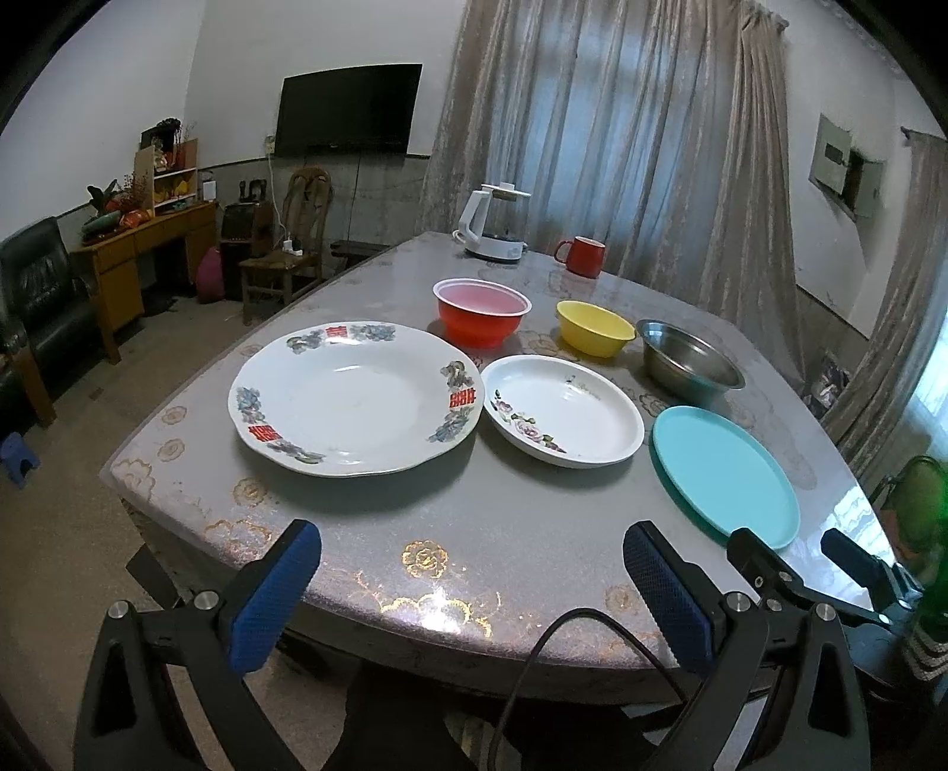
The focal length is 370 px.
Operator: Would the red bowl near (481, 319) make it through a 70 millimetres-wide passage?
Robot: No
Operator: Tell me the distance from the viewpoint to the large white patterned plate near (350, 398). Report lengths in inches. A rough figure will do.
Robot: ~12 inches
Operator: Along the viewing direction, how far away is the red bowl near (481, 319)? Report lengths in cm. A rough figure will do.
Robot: ~35 centimetres
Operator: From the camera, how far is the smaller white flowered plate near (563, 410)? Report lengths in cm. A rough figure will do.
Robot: ~33 centimetres
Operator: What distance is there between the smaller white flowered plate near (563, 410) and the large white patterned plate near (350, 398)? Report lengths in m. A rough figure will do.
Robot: ~0.19 metres
